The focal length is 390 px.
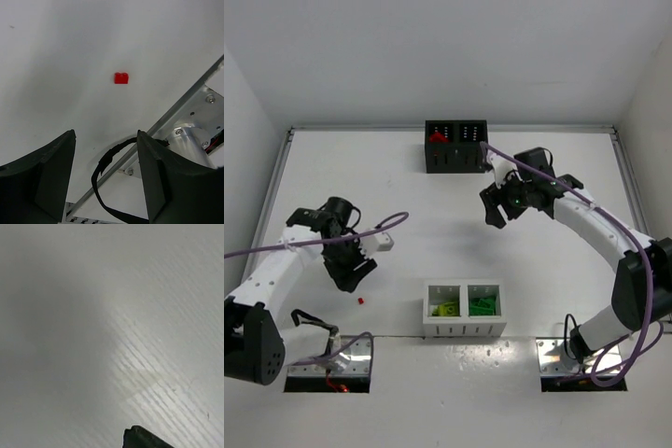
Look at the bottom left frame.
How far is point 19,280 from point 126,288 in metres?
0.075

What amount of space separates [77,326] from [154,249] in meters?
0.073

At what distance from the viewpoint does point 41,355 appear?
0.901 ft

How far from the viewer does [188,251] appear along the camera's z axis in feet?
0.923

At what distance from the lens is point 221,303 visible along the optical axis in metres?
0.285

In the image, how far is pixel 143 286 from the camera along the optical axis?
0.279 metres

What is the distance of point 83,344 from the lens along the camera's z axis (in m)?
0.277

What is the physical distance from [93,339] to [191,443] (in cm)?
10.3

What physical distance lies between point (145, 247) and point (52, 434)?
0.147 m

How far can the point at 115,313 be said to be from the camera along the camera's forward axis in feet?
0.913

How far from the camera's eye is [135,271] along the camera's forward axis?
0.914ft

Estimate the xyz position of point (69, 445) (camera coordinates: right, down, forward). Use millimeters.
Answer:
(-31, 80, 279)

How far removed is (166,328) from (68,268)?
0.080 m

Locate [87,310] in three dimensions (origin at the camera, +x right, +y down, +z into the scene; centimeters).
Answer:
(-1.8, -1.8, 27.7)

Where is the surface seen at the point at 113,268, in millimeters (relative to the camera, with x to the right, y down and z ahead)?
(0, -46, 277)

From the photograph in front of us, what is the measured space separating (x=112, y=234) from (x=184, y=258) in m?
0.052

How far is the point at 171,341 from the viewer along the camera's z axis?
0.927ft

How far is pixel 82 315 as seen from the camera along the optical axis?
0.276m
